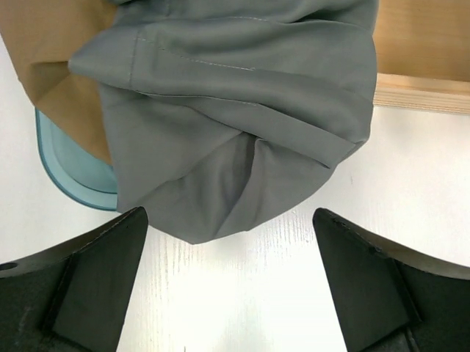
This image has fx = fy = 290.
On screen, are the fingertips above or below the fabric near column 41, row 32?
Below.
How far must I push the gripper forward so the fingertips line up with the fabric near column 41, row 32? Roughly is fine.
About 16 cm.
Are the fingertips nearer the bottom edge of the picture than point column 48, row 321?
No.
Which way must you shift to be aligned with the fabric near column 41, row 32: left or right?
Left.
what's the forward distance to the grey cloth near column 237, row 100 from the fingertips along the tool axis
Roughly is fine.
About 10 cm.
